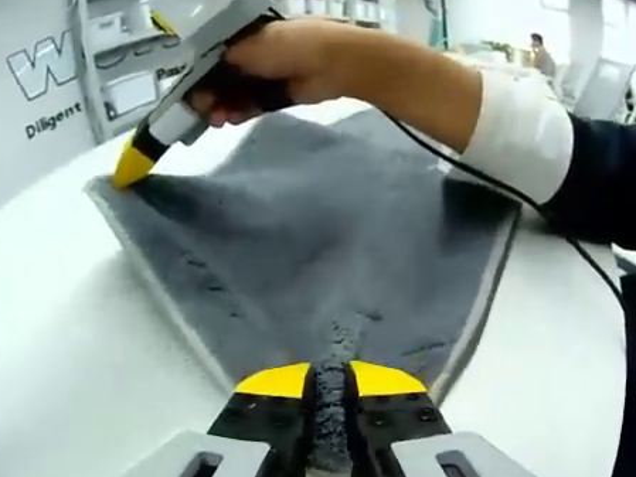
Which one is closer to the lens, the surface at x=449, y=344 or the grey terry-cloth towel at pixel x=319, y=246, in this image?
the surface at x=449, y=344
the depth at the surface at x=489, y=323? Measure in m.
0.152 m
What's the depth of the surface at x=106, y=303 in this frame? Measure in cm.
19.5 cm
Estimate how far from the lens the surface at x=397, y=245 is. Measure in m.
0.183 m
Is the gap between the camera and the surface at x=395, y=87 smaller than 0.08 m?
no
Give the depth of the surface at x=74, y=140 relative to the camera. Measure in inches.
69.3 in
